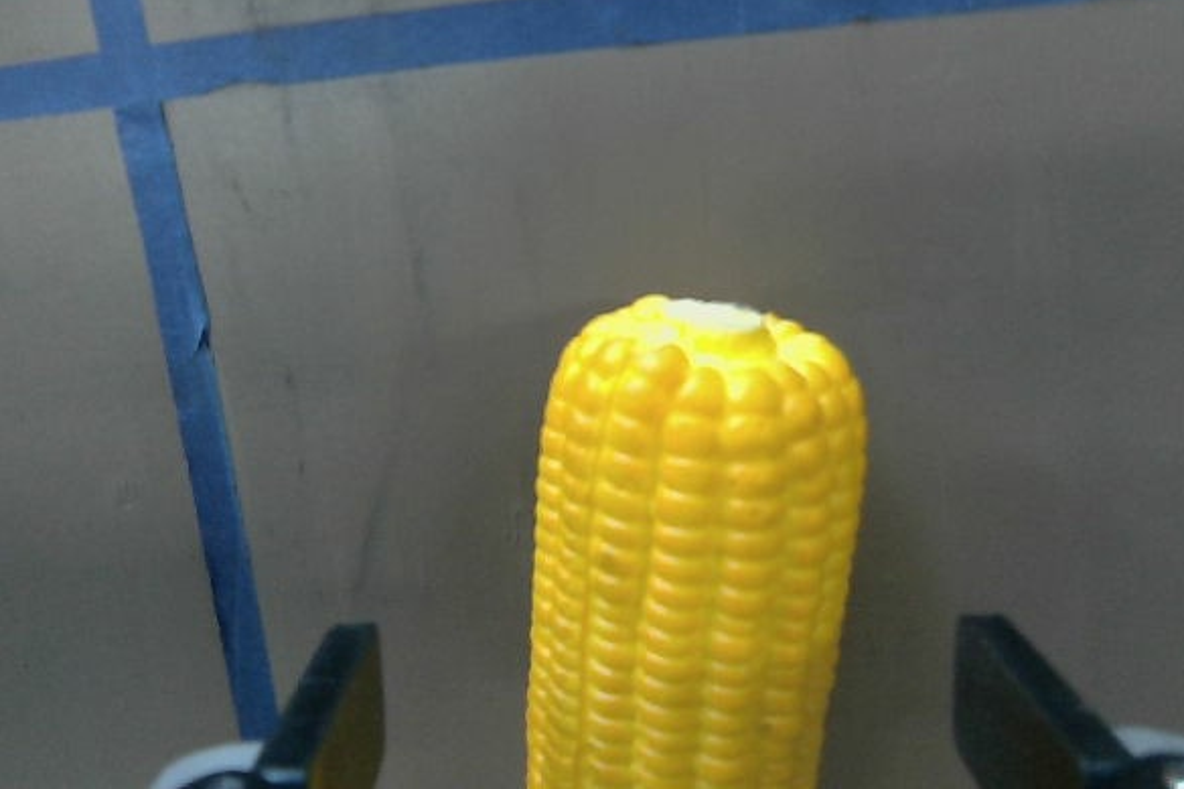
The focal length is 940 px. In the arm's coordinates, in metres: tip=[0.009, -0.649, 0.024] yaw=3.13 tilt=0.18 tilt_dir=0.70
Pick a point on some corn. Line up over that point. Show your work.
Corn: at (700, 469)
Where the gripper would land: (659, 642)
Error right in the picture ~ 0.007 m
Error up in the picture ~ 0.043 m
Picture right, in the arm's axes = (cos(yaw), sin(yaw)) = (cos(3.13), sin(3.13)) = (-1.000, 0.012)
Picture up, in the arm's axes = (-sin(yaw), cos(yaw)) = (-0.012, -1.000)
Move = error right * picture right + error up * picture up = 0.007 * (-1.000, 0.012) + 0.043 * (-0.012, -1.000) = (-0.008, -0.043) m
Goal = tip + move = (0.009, -0.649) + (-0.008, -0.043) = (0.001, -0.692) m
Distance to move = sqrt((-0.008)**2 + (-0.043)**2) = 0.044 m
Lined up before the move (within 0.02 m)? 0.044 >= 0.02, so no
